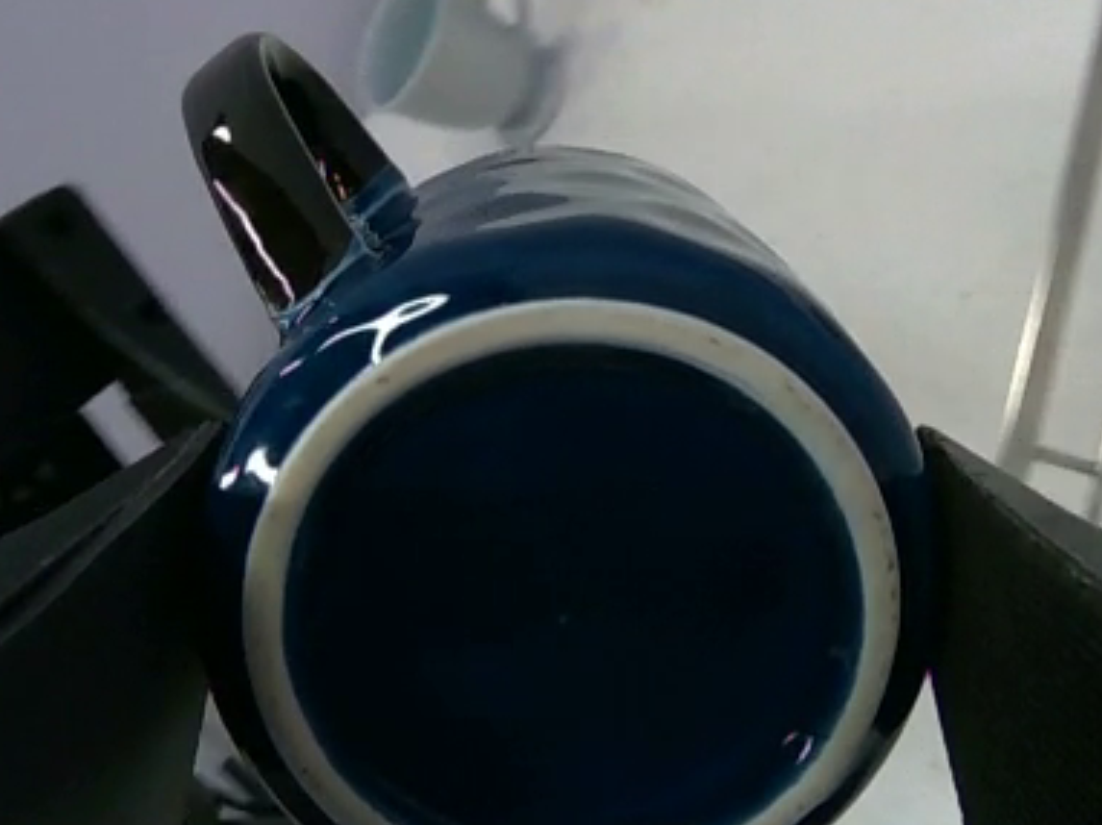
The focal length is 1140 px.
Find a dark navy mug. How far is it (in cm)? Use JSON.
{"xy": [566, 572], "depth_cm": 11.1}
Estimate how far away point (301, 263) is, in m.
0.131
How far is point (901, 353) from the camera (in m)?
0.428
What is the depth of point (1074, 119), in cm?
39.8
